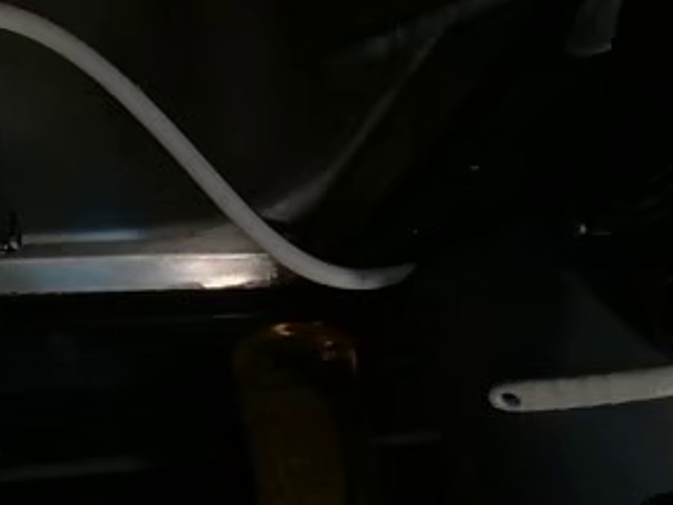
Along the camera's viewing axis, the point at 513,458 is 414mm out.
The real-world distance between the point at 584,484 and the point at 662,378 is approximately 54mm.
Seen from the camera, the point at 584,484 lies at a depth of 401mm.
